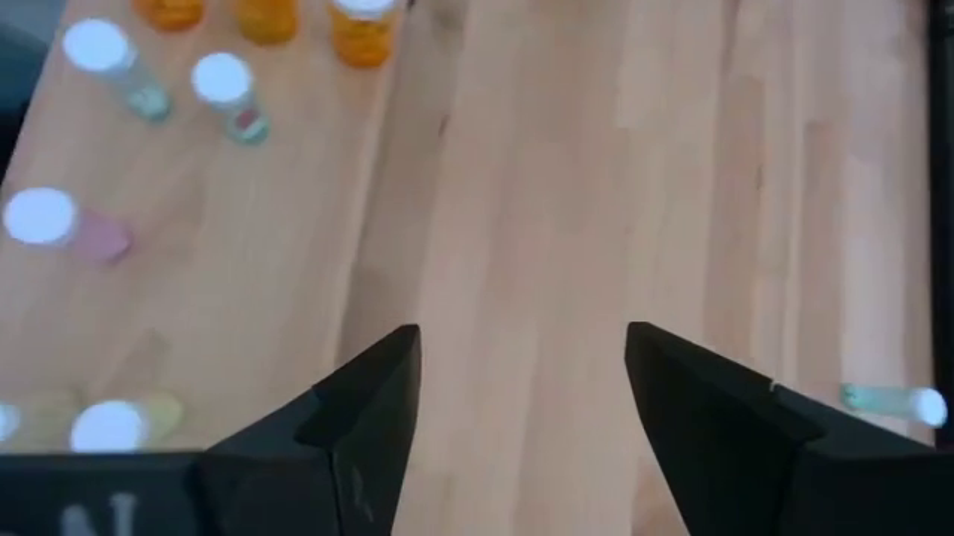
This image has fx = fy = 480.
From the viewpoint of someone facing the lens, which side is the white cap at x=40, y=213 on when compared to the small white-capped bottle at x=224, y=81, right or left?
right
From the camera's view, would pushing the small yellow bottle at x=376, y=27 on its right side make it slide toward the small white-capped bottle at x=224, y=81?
yes
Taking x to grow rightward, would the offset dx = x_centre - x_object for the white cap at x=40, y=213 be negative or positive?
positive
